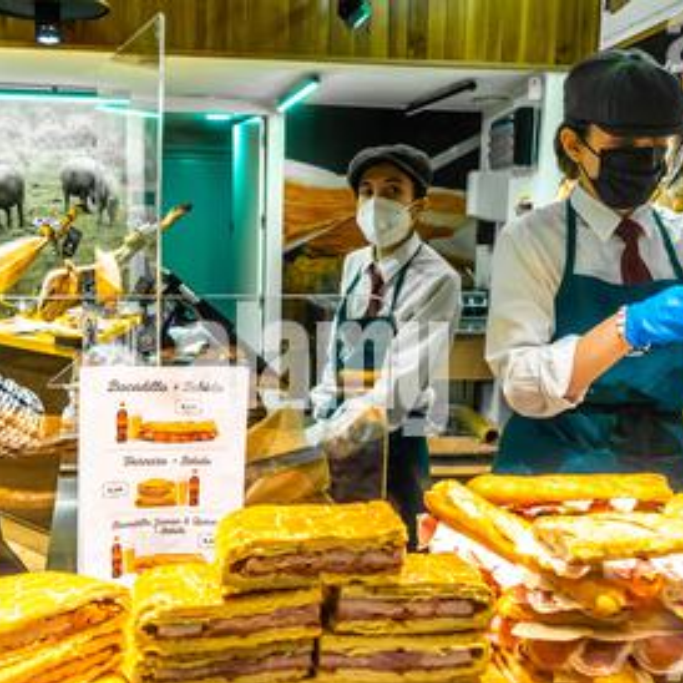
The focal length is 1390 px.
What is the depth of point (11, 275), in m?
2.337
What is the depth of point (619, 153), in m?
2.564
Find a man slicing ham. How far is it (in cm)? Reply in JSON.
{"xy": [616, 295], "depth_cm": 262.9}
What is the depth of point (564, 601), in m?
1.844
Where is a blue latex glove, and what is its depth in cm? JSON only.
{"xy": [674, 317], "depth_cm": 236.1}
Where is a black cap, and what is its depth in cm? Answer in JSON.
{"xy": [626, 95], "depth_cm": 260.1}
